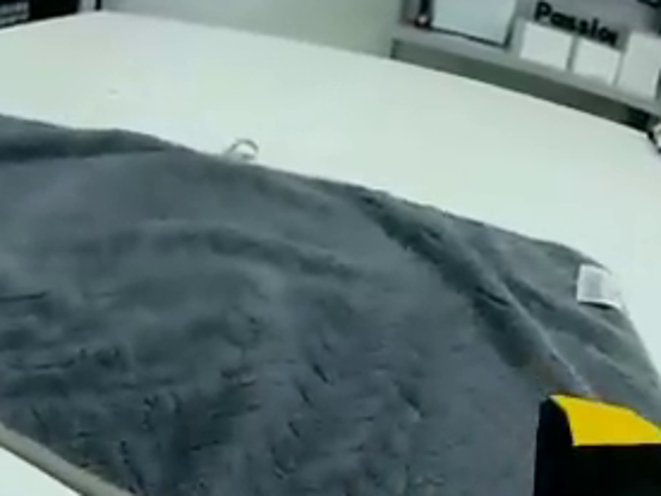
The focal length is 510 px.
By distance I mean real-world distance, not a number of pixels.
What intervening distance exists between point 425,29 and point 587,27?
102.4 centimetres

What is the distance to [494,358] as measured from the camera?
0.936ft

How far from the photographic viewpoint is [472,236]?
1.333ft

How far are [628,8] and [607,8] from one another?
13.6cm

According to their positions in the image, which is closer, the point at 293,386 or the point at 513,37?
the point at 293,386

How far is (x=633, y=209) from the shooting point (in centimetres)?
56.3

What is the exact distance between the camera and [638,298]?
0.386 m

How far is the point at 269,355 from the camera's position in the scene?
0.840ft

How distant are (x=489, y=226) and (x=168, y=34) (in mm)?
814

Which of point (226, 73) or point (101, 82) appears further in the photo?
point (226, 73)

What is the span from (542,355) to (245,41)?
90.2cm

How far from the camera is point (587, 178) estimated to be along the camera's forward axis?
0.628 metres

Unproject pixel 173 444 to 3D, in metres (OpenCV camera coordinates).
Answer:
(-0.063, 0.086, 0.198)

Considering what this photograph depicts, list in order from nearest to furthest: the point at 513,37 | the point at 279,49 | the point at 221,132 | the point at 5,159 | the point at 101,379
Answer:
the point at 101,379
the point at 5,159
the point at 221,132
the point at 279,49
the point at 513,37

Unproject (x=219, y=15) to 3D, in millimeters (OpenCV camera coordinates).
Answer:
(-598, -1294, 2572)

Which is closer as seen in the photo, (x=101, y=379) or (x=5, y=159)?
(x=101, y=379)

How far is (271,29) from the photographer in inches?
103.08

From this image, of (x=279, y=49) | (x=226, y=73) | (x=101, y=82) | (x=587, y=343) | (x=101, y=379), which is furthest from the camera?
(x=279, y=49)

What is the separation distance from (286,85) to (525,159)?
1.188 feet

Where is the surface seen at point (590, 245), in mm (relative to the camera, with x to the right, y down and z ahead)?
(256, 6, 453)

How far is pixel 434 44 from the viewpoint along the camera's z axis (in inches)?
81.87

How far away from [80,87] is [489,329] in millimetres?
563

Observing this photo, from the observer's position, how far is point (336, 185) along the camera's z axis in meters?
0.443
